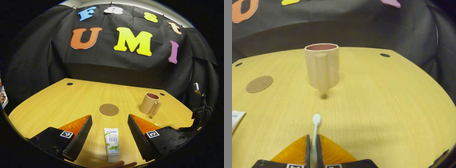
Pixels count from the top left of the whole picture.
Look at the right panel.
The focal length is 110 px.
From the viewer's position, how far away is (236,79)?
26.4 cm

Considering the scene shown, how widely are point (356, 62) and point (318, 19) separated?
0.35 m

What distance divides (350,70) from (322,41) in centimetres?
33.6

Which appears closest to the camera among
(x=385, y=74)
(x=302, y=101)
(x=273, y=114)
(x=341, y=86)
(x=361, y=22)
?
(x=273, y=114)

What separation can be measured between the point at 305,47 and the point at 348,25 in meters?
0.42

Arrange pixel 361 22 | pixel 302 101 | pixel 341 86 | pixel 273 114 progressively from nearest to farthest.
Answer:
pixel 273 114
pixel 302 101
pixel 341 86
pixel 361 22

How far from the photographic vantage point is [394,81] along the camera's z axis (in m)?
0.30

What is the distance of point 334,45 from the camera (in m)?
0.23

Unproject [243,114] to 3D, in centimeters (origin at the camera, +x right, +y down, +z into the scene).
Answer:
(-20.9, 7.5, 14.3)

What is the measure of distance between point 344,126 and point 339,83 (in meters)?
0.14

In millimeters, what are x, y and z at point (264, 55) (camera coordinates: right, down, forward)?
(-466, -215, 500)

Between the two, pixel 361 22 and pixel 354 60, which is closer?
pixel 354 60

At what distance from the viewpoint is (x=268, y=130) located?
0.437 ft

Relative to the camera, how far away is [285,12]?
40.5 centimetres

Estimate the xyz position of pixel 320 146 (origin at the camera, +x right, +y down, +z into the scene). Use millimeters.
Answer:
(-23, 84, 104)

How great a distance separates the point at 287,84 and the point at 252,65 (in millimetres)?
345

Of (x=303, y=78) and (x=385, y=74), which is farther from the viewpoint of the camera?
(x=385, y=74)

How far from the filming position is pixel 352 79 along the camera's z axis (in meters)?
0.29

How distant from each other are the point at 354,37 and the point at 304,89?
0.48 meters

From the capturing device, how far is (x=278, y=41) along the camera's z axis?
1.624ft

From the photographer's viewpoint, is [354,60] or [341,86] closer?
[341,86]

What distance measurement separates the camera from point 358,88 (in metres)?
0.26

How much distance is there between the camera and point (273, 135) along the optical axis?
0.417 ft
